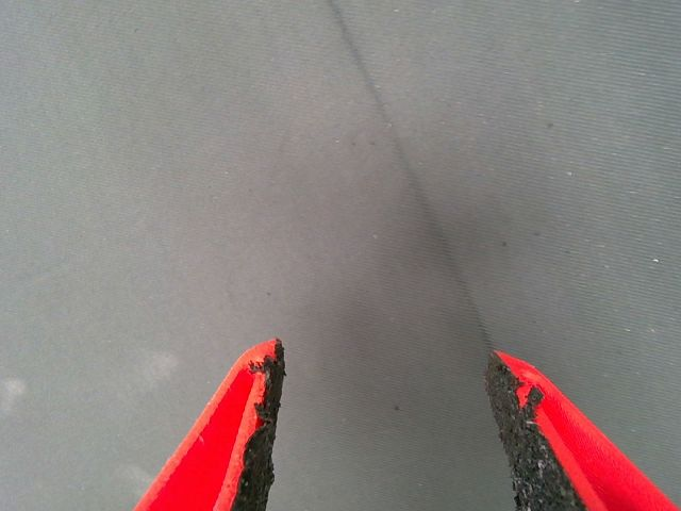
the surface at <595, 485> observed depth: 6.3 cm.
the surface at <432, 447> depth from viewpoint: 16.8 cm.
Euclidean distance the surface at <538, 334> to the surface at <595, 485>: 9.8 cm.
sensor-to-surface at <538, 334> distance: 15.5 cm.
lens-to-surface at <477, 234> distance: 15.1 cm.
